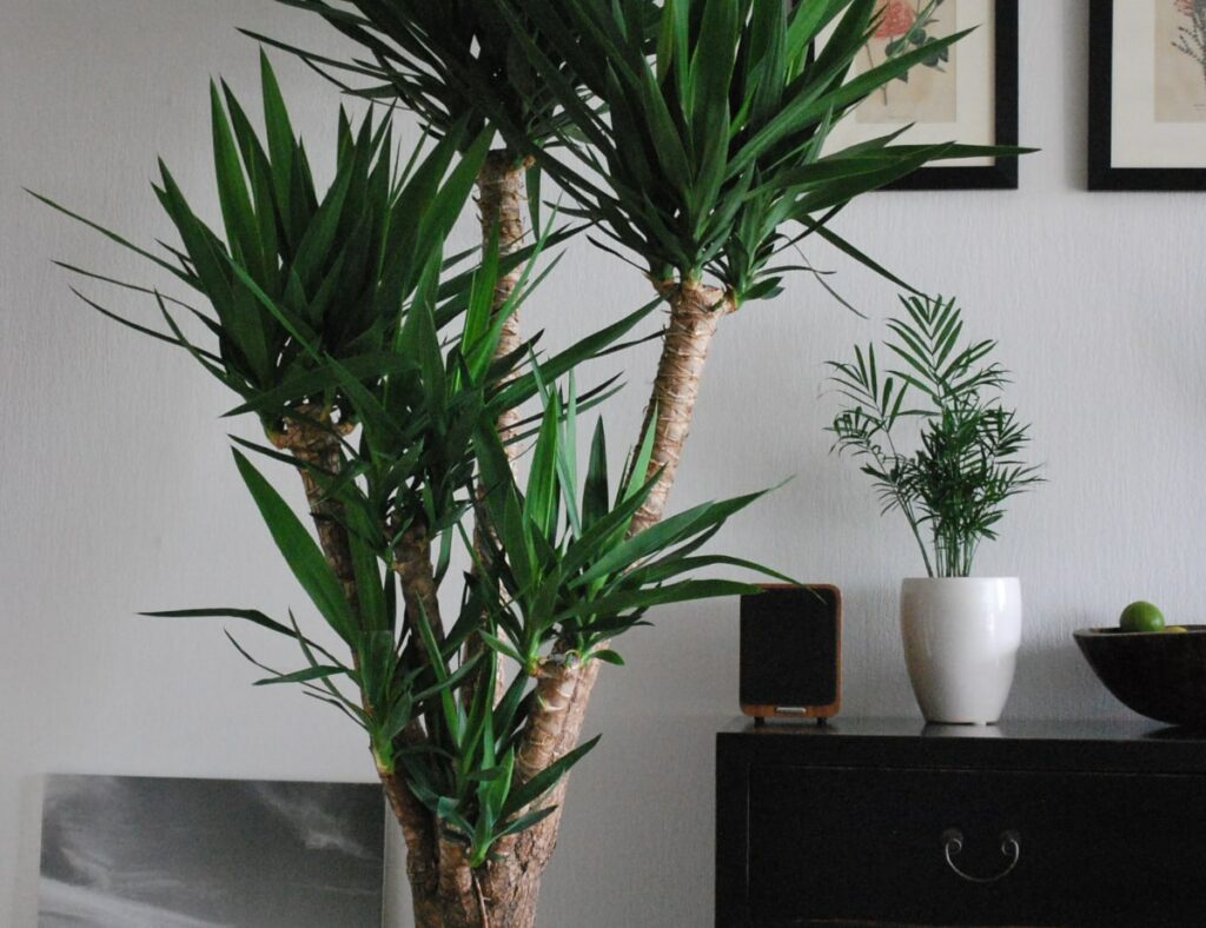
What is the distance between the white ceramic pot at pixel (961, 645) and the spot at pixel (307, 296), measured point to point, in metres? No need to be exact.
around 0.9 m
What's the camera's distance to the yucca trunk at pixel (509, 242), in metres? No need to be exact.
around 2.0 m
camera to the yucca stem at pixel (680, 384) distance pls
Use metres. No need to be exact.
around 1.9 m
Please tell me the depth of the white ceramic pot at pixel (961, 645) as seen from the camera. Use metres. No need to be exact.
around 2.2 m
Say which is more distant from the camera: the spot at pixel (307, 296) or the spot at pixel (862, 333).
the spot at pixel (862, 333)
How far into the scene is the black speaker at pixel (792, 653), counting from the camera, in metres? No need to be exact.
around 2.2 m
